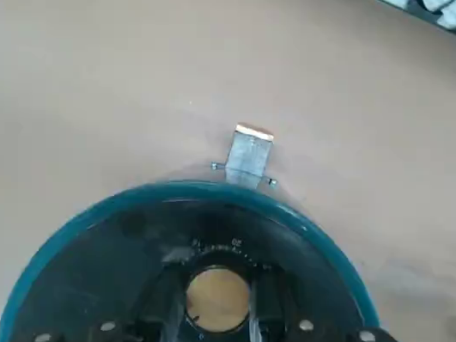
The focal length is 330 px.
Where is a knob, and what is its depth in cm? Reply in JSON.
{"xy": [216, 297], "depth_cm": 15.3}
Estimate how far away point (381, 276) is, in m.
0.43
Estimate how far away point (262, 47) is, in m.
0.42
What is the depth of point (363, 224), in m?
0.43
